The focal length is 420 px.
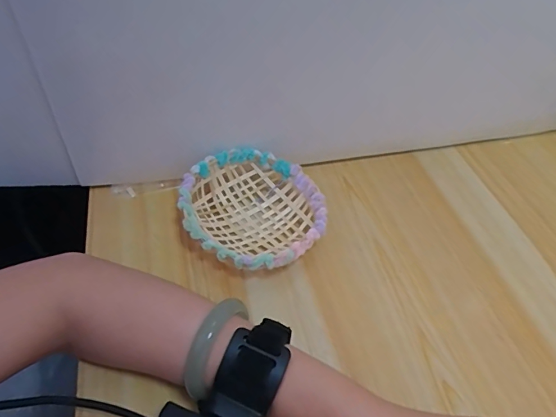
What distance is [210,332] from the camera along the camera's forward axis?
0.829 ft

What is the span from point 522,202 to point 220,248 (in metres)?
0.316

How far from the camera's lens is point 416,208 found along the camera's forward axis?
42.7cm

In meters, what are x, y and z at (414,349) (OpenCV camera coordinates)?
(0.101, 0.105, 0.322)

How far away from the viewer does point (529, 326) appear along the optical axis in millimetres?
344

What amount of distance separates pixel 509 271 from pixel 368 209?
5.11 inches

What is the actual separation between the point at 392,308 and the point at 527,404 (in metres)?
0.106

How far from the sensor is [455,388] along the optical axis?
304 millimetres

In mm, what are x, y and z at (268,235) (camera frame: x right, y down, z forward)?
(-9, 24, 379)

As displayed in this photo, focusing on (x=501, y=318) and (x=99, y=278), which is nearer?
(x=99, y=278)

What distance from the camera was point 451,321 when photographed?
1.120 feet

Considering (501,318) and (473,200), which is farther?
(473,200)

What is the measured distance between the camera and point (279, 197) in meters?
0.406

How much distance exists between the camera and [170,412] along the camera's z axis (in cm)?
24.8

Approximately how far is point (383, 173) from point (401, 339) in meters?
0.188

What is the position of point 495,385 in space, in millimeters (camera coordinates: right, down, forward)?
(152, 125, 309)

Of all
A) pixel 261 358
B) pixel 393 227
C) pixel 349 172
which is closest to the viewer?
pixel 261 358

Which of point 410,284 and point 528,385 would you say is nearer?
point 528,385

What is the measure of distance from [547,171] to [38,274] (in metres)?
0.505

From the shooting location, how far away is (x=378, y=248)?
385mm

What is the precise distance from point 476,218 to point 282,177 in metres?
0.191

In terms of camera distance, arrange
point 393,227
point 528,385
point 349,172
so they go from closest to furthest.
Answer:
1. point 528,385
2. point 393,227
3. point 349,172

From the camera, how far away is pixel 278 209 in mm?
399
